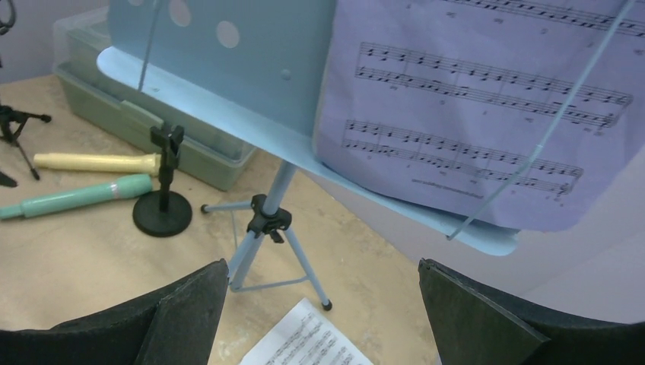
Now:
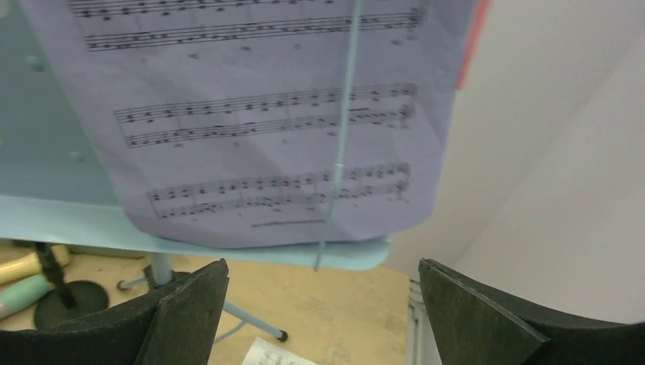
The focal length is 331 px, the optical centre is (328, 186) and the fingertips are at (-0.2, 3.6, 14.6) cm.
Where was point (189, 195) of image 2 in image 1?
[377, 134]
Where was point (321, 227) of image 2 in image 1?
[472, 202]
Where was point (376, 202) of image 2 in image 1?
[533, 196]
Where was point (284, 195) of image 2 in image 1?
[456, 161]
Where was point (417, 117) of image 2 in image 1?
[616, 128]
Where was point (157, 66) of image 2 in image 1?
[417, 14]
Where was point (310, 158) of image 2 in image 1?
[498, 135]
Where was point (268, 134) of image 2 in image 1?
[473, 102]
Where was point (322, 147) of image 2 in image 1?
[513, 129]
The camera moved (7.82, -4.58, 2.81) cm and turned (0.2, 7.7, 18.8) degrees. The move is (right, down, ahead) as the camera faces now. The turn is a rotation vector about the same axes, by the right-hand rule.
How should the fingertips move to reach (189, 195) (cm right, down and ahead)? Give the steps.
In image 1: (377, 134)
Lens distortion: small
Without the rotation = (377, 134) rotated by (-0.2, -7.7, -18.8) degrees = (314, 130)
Shift in x = 314 - 189 = 125 px
Pixels from centre = 314 - 328 = -14 px
Depth = (focal length × move right - pixels from centre × move ahead) / shift = (331 × 7.82 - (-14) × 2.81) / 125 = (2588.42 - (-39.34)) / 125 = 2627.76 / 125 = 21.0 cm
Right of the camera = (x - centre x) × depth / focal length = (189 - 328) × 21.0 / 331 = -8.8 cm
Down from the camera = (y - centre y) × depth / focal length = (195 - 186) × 21.0 / 331 = 0.6 cm
Offset = (right, down, depth) - fingertips = (-8.8, 0.6, 21.0) - (-0.2, 3.6, 14.6) = (-8.6, -3.0, 6.4) cm
Would closing now pinch that exact spot? no
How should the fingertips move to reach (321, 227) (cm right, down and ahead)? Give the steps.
In image 1: (472, 202)
Lens distortion: small
Without the rotation = (472, 202) rotated by (-0.2, -7.7, -18.8) degrees = (420, 164)
Shift in x = 420 - 321 = 99 px
Pixels from centre = 420 - 328 = 92 px
Depth = (focal length × move right - pixels from centre × move ahead) / shift = (331 × 7.82 - 92 × 2.81) / 99 = (2588.42 - 258.52) / 99 = 2329.9 / 99 = 23.5 cm
Right of the camera = (x - centre x) × depth / focal length = (321 - 328) × 23.5 / 331 = -0.5 cm
Down from the camera = (y - centre y) × depth / focal length = (227 - 186) × 23.5 / 331 = 2.9 cm
Offset = (right, down, depth) - fingertips = (-0.5, 2.9, 23.5) - (-0.2, 3.6, 14.6) = (-0.3, -0.7, 8.9) cm
Would closing now pinch that exact spot? no
